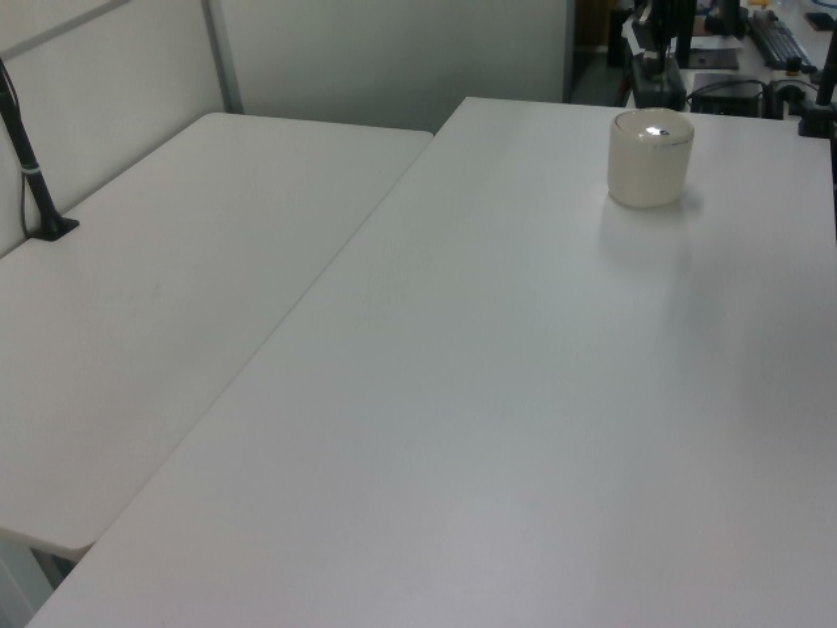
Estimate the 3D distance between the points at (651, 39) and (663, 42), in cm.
3.9
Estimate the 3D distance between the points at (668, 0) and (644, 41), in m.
0.059
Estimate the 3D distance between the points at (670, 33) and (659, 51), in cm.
2.8
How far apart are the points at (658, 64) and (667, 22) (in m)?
0.064
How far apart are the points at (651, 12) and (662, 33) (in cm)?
4.3
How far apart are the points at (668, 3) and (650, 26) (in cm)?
4.6
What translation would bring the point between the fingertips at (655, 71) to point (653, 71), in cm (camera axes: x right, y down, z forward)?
-0.7, 0.4, -1.2
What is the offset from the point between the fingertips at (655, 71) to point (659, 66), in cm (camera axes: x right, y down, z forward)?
0.1, -0.2, -1.7
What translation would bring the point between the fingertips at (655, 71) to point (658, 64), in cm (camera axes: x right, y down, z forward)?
-0.1, -0.4, -1.7
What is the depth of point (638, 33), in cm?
108.9
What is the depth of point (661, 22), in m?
1.095
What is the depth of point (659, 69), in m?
1.146
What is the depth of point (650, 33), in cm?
107.6
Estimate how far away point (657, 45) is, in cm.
110.4
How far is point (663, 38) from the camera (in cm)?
111.5
